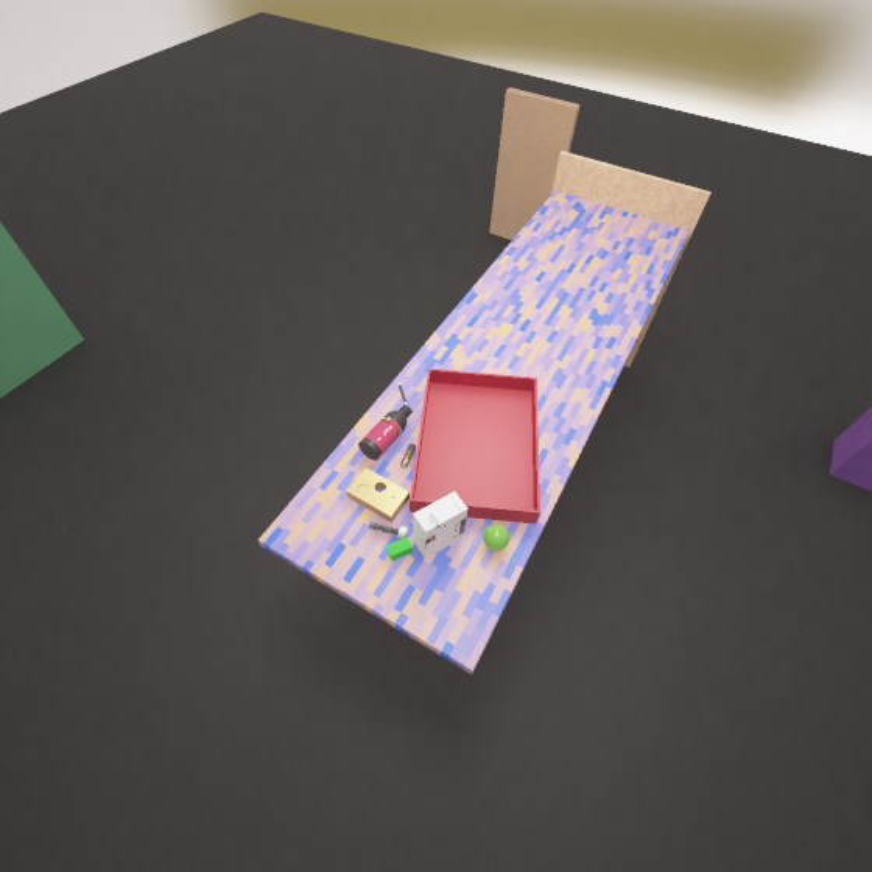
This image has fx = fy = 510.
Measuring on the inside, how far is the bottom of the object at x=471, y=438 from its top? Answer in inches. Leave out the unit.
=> 1.8
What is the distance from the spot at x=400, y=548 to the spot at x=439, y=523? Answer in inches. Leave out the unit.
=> 5.0
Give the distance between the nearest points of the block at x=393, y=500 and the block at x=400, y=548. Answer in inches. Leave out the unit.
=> 2.3
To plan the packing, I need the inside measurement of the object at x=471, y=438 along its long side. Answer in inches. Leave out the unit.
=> 15.1
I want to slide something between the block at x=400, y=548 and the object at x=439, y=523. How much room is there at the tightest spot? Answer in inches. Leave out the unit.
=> 0.5
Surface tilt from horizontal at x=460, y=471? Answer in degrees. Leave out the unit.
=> 0
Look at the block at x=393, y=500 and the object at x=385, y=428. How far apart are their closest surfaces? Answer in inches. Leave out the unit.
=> 1.5
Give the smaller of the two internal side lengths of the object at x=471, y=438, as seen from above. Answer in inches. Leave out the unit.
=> 10.7
